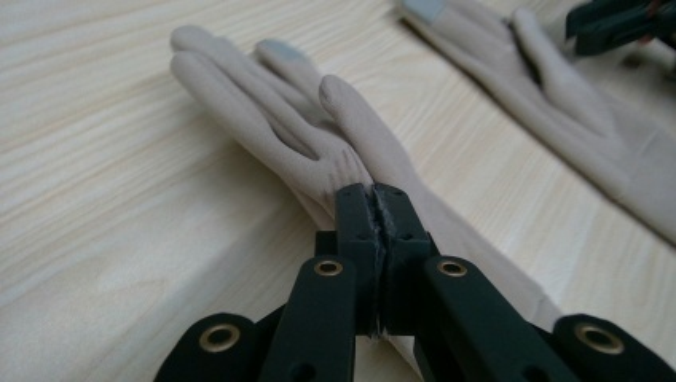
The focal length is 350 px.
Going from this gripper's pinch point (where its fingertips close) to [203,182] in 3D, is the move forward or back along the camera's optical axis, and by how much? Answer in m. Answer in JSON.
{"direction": "forward", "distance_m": 0.035}

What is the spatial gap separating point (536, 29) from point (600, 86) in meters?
0.070

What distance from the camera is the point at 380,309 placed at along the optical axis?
8.2 centimetres

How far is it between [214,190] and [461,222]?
11.8cm

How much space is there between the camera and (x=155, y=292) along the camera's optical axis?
0.408ft

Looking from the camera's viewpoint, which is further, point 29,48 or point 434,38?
point 434,38

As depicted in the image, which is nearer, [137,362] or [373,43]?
[137,362]

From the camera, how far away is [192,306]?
12.5cm

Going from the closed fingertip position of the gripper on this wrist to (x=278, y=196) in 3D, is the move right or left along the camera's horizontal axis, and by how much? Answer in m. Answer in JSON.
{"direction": "left", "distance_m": 0.036}

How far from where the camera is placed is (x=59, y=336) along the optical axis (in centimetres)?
11.2

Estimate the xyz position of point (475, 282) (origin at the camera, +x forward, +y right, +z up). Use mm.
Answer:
(67, 27, -18)

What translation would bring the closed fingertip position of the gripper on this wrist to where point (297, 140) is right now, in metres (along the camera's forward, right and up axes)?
(0.016, -0.025, 0.026)

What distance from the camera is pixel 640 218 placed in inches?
8.15

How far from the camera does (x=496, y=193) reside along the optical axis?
189mm

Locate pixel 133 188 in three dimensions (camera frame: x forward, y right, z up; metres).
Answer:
(0.140, -0.083, 0.001)

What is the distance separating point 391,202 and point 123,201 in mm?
108

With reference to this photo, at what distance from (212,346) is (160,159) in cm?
11.6

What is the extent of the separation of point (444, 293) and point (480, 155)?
0.156 meters

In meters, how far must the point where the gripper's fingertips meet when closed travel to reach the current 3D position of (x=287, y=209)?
0.051

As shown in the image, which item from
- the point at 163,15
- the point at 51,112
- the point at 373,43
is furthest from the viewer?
the point at 373,43

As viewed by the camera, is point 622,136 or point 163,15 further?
point 622,136

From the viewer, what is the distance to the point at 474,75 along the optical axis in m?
0.234

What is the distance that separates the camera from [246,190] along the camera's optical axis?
152mm

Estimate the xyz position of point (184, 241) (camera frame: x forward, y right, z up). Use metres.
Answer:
(0.135, -0.060, -0.020)

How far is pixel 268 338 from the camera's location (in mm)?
60

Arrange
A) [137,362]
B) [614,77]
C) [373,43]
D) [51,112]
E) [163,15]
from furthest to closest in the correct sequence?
[614,77]
[373,43]
[163,15]
[51,112]
[137,362]

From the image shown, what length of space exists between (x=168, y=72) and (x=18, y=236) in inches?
3.74
